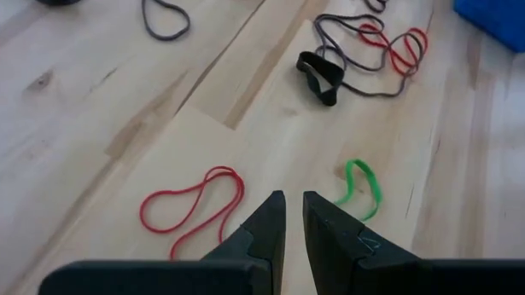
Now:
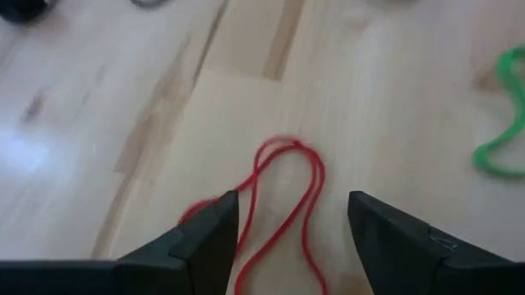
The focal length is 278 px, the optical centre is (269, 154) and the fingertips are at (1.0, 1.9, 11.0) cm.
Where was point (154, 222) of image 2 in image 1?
[127, 195]
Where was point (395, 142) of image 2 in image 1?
[286, 189]
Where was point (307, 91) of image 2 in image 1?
[248, 143]
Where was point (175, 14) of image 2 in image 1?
[177, 54]
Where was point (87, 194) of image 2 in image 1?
[77, 163]
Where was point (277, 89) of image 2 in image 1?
[230, 135]
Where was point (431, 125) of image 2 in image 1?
[307, 185]
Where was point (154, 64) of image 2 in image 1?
[152, 85]
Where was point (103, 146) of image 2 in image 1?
[98, 131]
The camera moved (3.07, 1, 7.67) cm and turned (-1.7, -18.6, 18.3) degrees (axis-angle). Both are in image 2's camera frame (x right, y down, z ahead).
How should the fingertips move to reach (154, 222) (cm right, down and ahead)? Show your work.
Same point in image 1: (127, 195)
Lens distortion: small
Without the rotation = (127, 195) rotated by (1.7, 18.6, -18.3) degrees = (243, 208)
Disparity in x = 243 - 154 = 89 px
Pixels from centre = 243 - 269 = -26 px
Depth = (focal length * move right - pixels from centre * move ahead) / disparity = (278 * 3.07 - (-26) * 7.67) / 89 = (853.46 - (-199.42)) / 89 = 1052.88 / 89 = 11.8 cm
Right of the camera = (x - centre x) * depth / focal length = (154 - 269) * 11.8 / 278 = -4.9 cm
Down from the camera = (y - centre y) * depth / focal length = (222 - 154) * 11.8 / 278 = 2.9 cm
From the fingertips = (right, down, depth) - fingertips = (-4.9, 2.9, 11.8) - (1.0, 1.9, 11.0) = (-5.9, 1.0, 0.8) cm
Would closing now pinch that exact spot? no
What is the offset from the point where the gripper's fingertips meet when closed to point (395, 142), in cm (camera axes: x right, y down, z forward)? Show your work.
Same point in image 1: (286, 189)
Lens distortion: small
Without the rotation = (286, 189) rotated by (1.7, 18.6, -18.3) degrees = (390, 160)
Disparity in y = 160 - 142 = 18 px
Pixels from centre = 160 - 154 = 6 px
Depth = (focal length * move down - pixels from centre * move ahead) / disparity = (278 * 1 - 6 * 7.67) / 18 = (278 - 46.02) / 18 = 231.98 / 18 = 12.9 cm
Right of the camera = (x - centre x) * depth / focal length = (395 - 269) * 12.9 / 278 = 5.8 cm
Down from the camera = (y - centre y) * depth / focal length = (142 - 154) * 12.9 / 278 = -0.6 cm
From the fingertips = (right, down, depth) - fingertips = (5.8, -0.6, 12.9) - (1.0, 1.9, 11.0) = (4.8, -2.5, 1.9) cm
Would closing now pinch that exact spot? no
